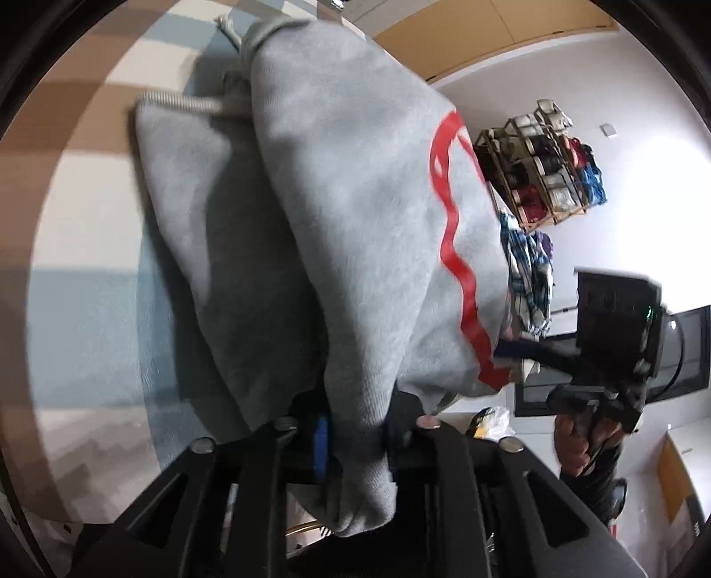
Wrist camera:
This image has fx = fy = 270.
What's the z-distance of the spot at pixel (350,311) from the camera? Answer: 9.3 centimetres
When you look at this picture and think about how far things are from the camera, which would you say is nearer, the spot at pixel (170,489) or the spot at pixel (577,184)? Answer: The spot at pixel (170,489)
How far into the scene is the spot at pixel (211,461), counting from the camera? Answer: 5.9 centimetres
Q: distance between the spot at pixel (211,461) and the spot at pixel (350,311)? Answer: 6.6 centimetres
